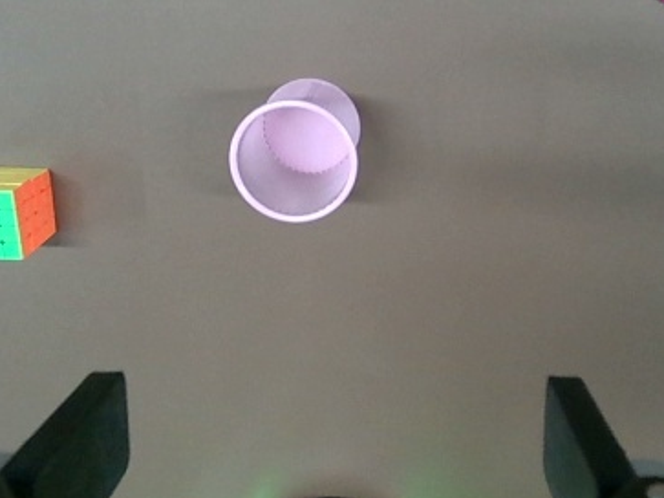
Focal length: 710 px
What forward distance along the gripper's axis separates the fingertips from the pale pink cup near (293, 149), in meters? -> 0.431
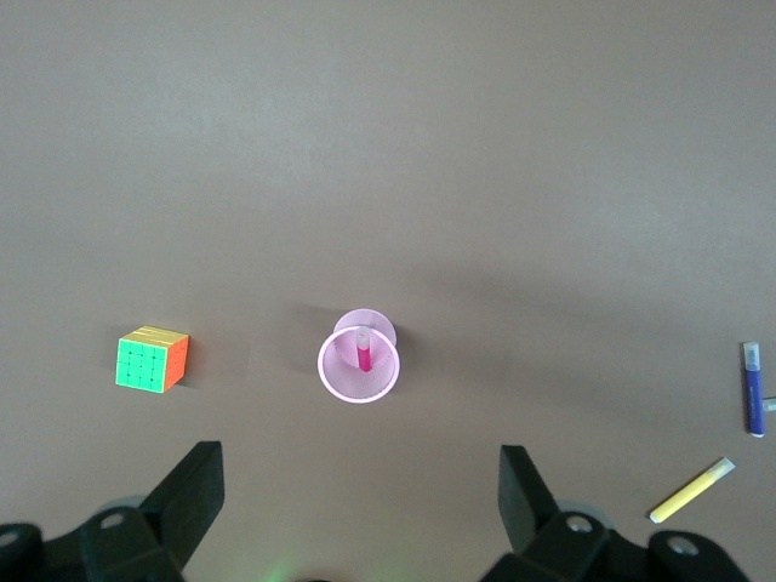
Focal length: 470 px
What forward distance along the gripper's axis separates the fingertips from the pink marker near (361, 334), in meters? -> 0.393
